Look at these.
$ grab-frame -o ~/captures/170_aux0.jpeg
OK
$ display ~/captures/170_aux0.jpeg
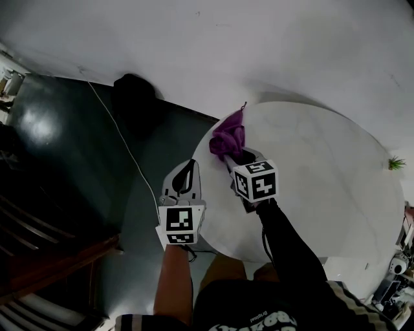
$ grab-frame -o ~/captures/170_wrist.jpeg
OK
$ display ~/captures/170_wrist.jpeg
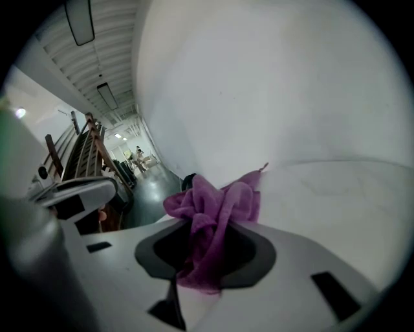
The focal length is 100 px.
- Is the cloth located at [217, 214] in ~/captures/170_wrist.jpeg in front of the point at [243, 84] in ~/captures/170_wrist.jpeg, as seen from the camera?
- yes
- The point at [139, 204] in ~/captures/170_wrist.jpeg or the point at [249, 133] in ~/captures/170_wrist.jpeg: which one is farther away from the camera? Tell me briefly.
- It's the point at [139, 204] in ~/captures/170_wrist.jpeg.
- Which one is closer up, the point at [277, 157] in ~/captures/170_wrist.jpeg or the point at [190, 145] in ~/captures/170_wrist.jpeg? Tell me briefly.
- The point at [277, 157] in ~/captures/170_wrist.jpeg is closest.
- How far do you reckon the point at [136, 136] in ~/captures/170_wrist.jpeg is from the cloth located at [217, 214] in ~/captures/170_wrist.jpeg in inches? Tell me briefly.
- My estimate is 180.6 in.
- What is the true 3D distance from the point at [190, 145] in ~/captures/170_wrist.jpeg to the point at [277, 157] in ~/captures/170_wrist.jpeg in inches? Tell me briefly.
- About 25.2 in.
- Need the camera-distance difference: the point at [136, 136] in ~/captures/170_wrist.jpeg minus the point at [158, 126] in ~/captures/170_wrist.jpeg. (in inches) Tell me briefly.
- Around 83.7 in deeper.
